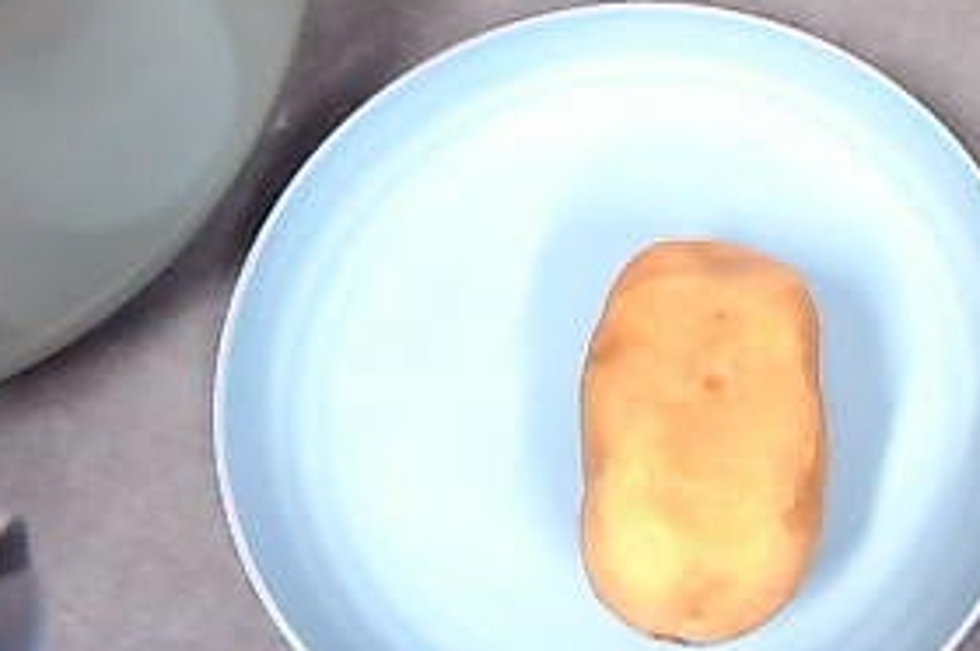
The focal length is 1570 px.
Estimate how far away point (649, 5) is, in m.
0.412
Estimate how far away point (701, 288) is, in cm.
34.9
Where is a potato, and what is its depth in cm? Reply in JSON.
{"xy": [701, 439], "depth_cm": 33.6}
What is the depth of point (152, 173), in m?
0.373
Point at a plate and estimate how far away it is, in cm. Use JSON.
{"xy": [400, 407], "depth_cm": 40.1}
